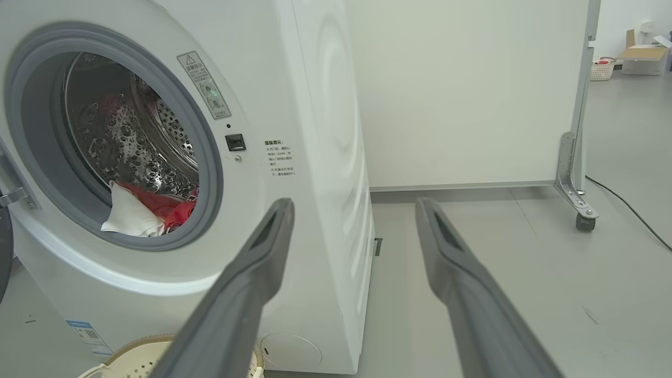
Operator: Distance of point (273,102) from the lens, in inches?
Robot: Approximately 11in.
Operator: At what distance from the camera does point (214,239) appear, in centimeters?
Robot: Approximately 40cm.
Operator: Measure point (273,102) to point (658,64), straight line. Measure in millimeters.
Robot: Approximately 2370mm.
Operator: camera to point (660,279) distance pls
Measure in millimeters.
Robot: Approximately 537mm.
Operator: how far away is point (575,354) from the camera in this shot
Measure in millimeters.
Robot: Approximately 461mm.
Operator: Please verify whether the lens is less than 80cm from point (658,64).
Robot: No.
